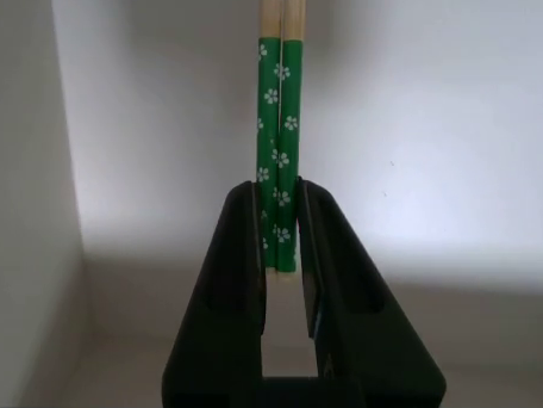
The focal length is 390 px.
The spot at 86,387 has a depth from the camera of 21.0 centimeters.
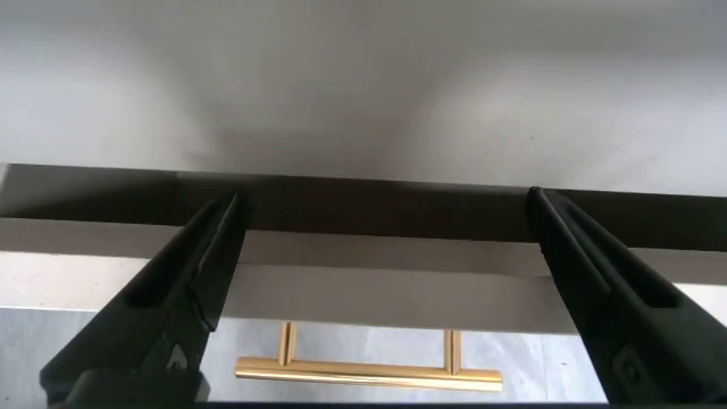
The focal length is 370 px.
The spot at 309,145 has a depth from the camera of 11.6 centimeters.
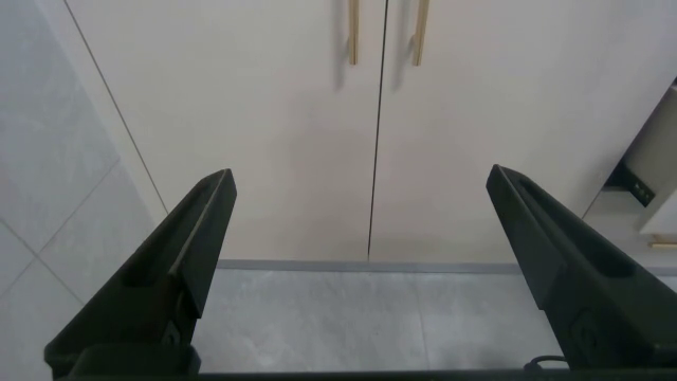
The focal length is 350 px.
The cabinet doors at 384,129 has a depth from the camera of 53.8 centimeters.
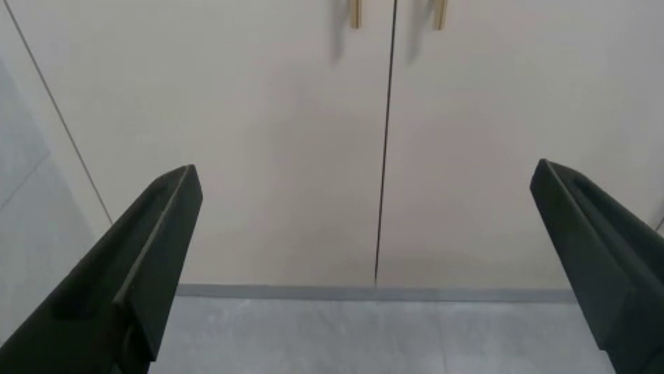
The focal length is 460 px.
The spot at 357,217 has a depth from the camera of 66.4 centimeters.
